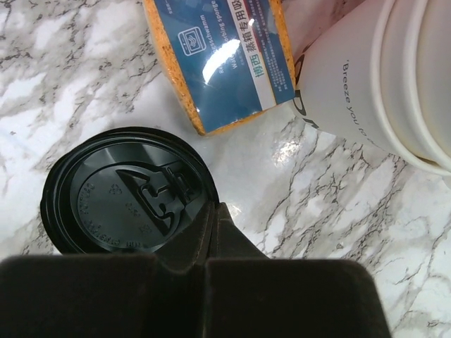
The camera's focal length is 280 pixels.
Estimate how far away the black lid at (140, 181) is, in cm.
16.8
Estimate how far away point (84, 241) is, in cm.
16.6
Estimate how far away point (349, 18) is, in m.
0.12
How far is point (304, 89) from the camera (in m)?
0.16
